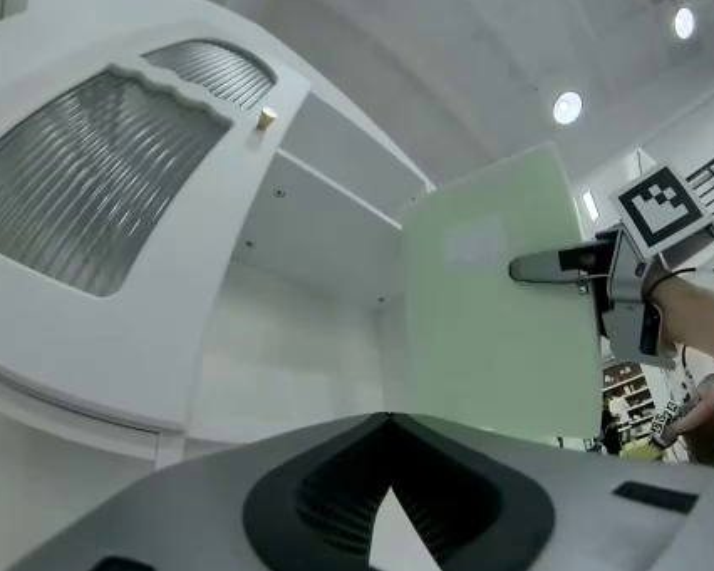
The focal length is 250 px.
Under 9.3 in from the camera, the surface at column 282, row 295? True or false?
false
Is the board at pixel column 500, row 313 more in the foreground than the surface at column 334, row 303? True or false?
true
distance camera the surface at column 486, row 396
24.7 cm.
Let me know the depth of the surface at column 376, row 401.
51.8 cm or so.
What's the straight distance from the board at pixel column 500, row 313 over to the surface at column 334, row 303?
About 38.5 cm apart.
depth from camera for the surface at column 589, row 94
260.2 cm, roughly.
